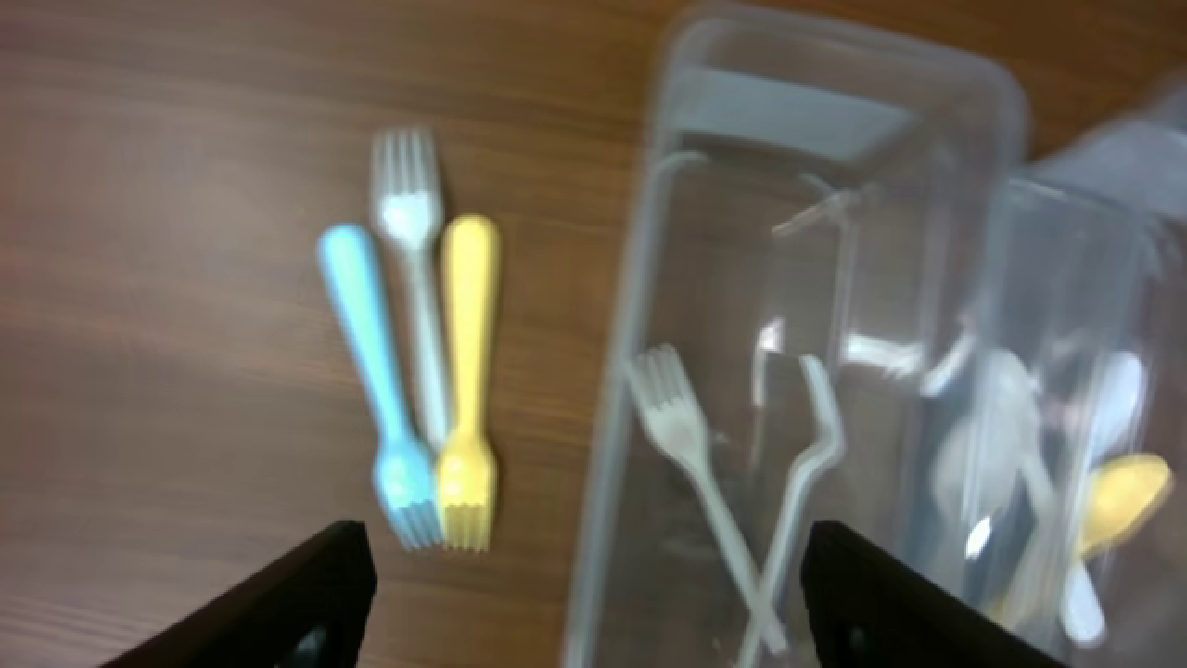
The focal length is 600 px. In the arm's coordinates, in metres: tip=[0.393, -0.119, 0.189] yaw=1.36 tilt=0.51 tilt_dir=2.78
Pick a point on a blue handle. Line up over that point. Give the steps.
Blue handle: at (353, 275)
Where the gripper would land: (557, 424)
Error right in the image ≈ -0.098 m
Error up in the image ≈ 0.070 m
Image right, in the arm's axes = (cos(yaw), sin(yaw)) = (cos(1.36), sin(1.36)) = (0.209, 0.978)
Image up, in the arm's axes = (-sin(yaw), cos(yaw)) = (-0.978, 0.209)
Move = error right * image right + error up * image up = -0.098 * (0.209, 0.978) + 0.070 * (-0.978, 0.209) = (-0.089, -0.081) m
New position = tip + move = (0.393, -0.119) + (-0.089, -0.081) = (0.304, -0.200) m
Length of the move = sqrt((-0.089)^2 + (-0.081)^2) = 0.120 m
Lined up already (within 0.02 m)? 0.120 >= 0.02, so no
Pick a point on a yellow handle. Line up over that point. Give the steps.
Yellow handle: at (472, 234)
Where the gripper would land: (557, 424)
Error right in the image ≈ -0.043 m
Error up in the image ≈ 0.091 m
Image right, in the arm's axes = (cos(yaw), sin(yaw)) = (cos(1.36), sin(1.36)) = (0.209, 0.978)
Image up, in the arm's axes = (-sin(yaw), cos(yaw)) = (-0.978, 0.209)
Move = error right * image right + error up * image up = -0.043 * (0.209, 0.978) + 0.091 * (-0.978, 0.209) = (-0.098, -0.023) m
New position = tip + move = (0.393, -0.119) + (-0.098, -0.023) = (0.295, -0.142) m
Length of the move = sqrt((-0.098)^2 + (-0.023)^2) = 0.101 m
Lined up already (within 0.02 m)? 0.101 >= 0.02, so no
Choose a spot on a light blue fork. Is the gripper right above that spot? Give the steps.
Light blue fork: at (401, 474)
Where the gripper would land: (557, 424)
Error right in the image ≈ -0.073 m
Error up in the image ≈ -0.023 m
Image right, in the arm's axes = (cos(yaw), sin(yaw)) = (cos(1.36), sin(1.36)) = (0.209, 0.978)
Image up, in the arm's axes = (-sin(yaw), cos(yaw)) = (-0.978, 0.209)
Move = error right * image right + error up * image up = -0.073 * (0.209, 0.978) + (-0.023) * (-0.978, 0.209) = (0.007, -0.076) m
New position = tip + move = (0.393, -0.119) + (0.007, -0.076) = (0.400, -0.195) m
Length of the move = sqrt(0.007^2 + (-0.076)^2) = 0.076 m
Lined up (within 0.02 m)? 0.076 >= 0.02, so no
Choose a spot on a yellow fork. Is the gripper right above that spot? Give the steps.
Yellow fork: at (468, 470)
Where the gripper would land: (557, 424)
Error right in the image ≈ -0.041 m
Error up in the image ≈ -0.021 m
Image right, in the arm's axes = (cos(yaw), sin(yaw)) = (cos(1.36), sin(1.36)) = (0.209, 0.978)
Image up, in the arm's axes = (-sin(yaw), cos(yaw)) = (-0.978, 0.209)
Move = error right * image right + error up * image up = -0.041 * (0.209, 0.978) + (-0.021) * (-0.978, 0.209) = (0.012, -0.044) m
New position = tip + move = (0.393, -0.119) + (0.012, -0.044) = (0.405, -0.163) m
Length of the move = sqrt(0.012^2 + (-0.044)^2) = 0.046 m
Lined up (within 0.02 m)? 0.046 >= 0.02, so no
